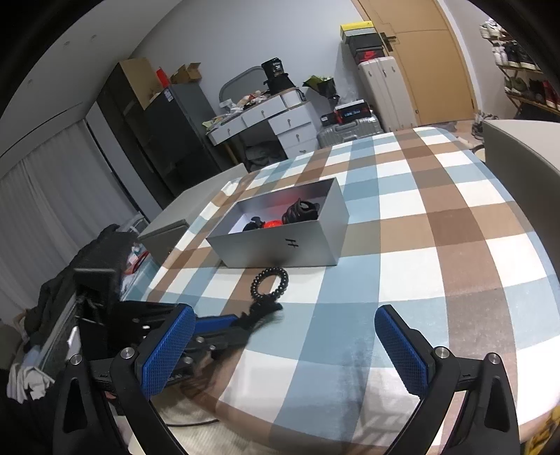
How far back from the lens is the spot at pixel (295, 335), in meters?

Its depth is about 0.192 meters.

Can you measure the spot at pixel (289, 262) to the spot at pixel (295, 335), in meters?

~0.096 meters

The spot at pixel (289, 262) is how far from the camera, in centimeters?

About 26.4 centimeters.

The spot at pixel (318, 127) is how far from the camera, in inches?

About 64.7 inches.

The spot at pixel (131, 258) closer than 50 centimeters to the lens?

No

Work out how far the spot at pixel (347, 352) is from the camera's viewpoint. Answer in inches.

It's 6.2 inches away.

